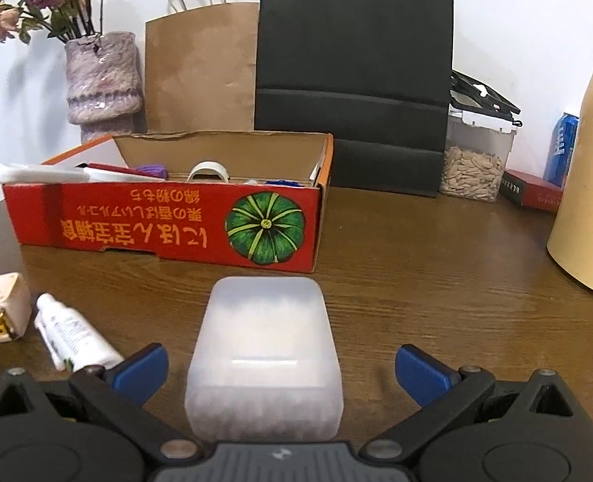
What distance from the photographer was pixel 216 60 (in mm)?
454

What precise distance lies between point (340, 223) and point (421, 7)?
0.982 ft

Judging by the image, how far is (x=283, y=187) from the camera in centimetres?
23.5

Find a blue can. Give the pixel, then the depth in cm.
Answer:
(562, 149), 44.8 cm

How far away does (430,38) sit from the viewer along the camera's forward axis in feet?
1.19

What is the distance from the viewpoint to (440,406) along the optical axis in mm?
68

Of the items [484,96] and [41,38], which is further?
[41,38]

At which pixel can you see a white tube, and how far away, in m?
(73, 339), 0.152 m

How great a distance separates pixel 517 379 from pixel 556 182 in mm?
477

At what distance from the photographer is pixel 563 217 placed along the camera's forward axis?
294 millimetres

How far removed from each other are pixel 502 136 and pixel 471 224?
14.9cm

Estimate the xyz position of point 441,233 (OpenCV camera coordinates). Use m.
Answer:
(0.153, -0.010, 0.348)

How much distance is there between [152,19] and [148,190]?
452 millimetres

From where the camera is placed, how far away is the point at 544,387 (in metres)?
0.07

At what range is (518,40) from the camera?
42.1 cm

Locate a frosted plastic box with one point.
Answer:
(266, 350)

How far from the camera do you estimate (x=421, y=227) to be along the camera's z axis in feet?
1.18

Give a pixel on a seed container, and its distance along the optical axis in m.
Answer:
(475, 160), 0.429 m

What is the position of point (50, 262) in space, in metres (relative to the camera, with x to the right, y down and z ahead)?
(-0.228, 0.016, 0.267)

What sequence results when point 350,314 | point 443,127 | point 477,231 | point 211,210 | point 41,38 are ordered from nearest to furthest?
point 350,314, point 211,210, point 477,231, point 443,127, point 41,38

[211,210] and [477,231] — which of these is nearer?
[211,210]
